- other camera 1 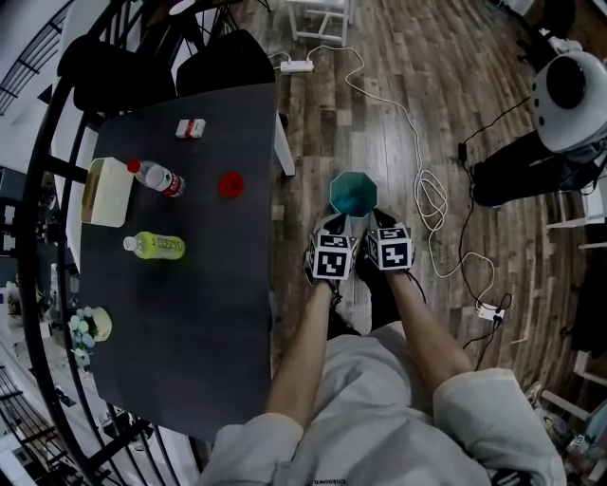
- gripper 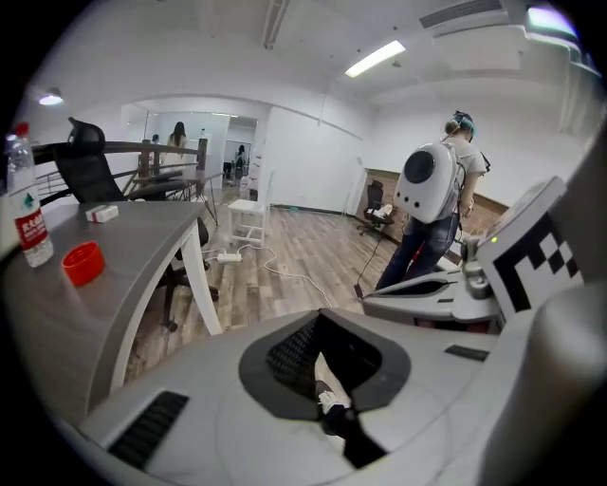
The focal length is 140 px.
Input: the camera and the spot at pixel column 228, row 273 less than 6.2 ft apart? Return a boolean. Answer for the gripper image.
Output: true
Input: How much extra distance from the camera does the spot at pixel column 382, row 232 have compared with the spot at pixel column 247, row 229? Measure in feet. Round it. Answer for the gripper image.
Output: ~4 ft
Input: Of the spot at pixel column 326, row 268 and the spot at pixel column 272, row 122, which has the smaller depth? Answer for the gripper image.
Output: the spot at pixel column 326, row 268
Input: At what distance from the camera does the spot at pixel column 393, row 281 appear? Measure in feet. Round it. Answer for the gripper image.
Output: ~4 ft
